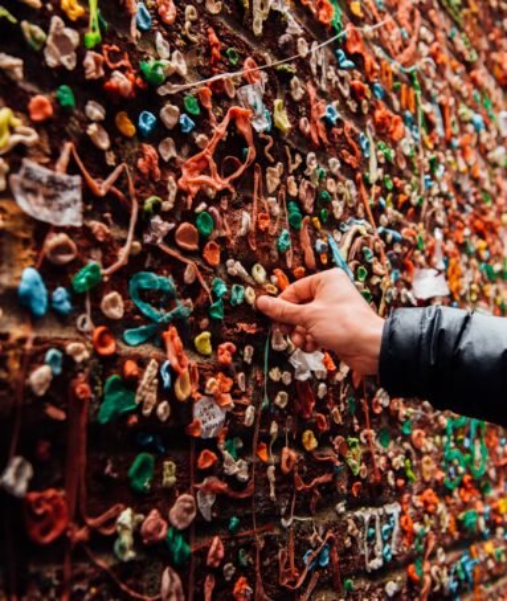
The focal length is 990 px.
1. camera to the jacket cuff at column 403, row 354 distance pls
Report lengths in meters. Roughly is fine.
around 1.13 meters
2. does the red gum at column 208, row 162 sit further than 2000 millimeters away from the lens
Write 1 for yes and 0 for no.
0
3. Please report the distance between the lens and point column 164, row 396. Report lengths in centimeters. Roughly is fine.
around 107 centimeters
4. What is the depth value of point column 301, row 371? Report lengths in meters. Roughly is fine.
around 1.28 meters
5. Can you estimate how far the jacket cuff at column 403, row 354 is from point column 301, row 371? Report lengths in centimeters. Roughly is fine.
around 19 centimeters
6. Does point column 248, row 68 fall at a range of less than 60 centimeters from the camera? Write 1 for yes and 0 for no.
0
